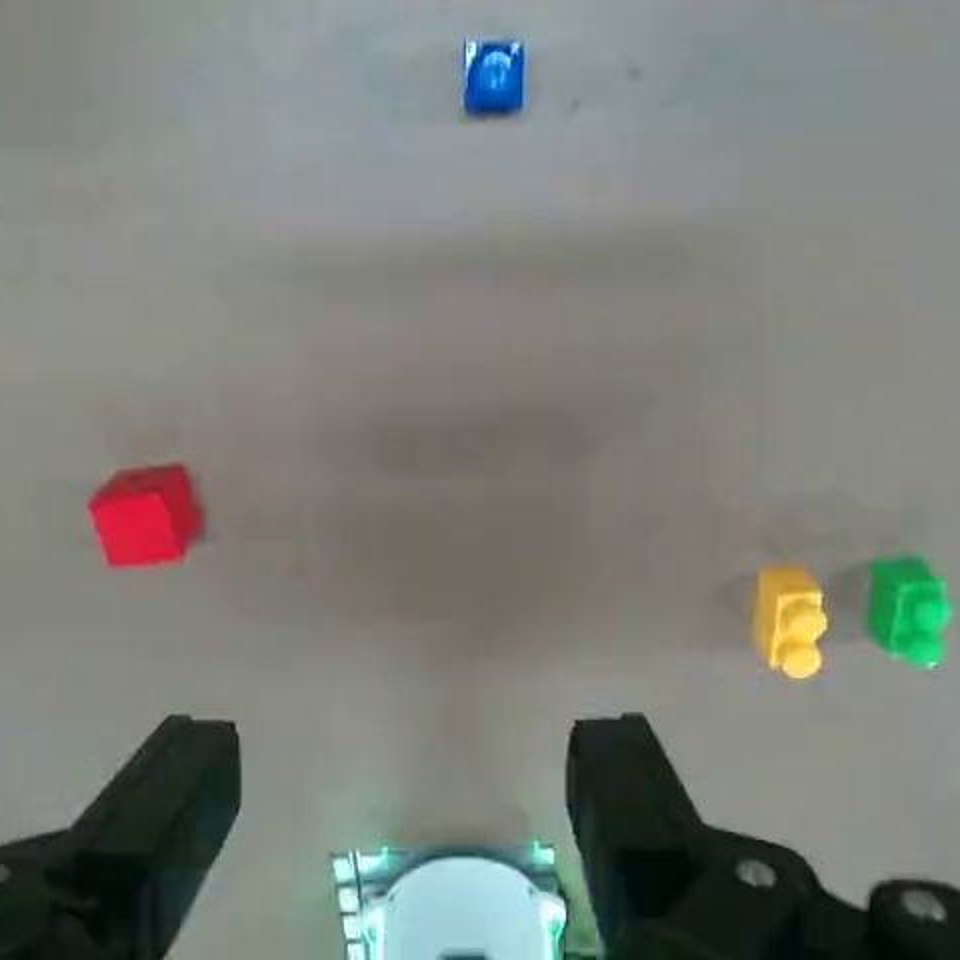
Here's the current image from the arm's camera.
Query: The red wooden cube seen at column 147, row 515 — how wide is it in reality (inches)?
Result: 2.7 in
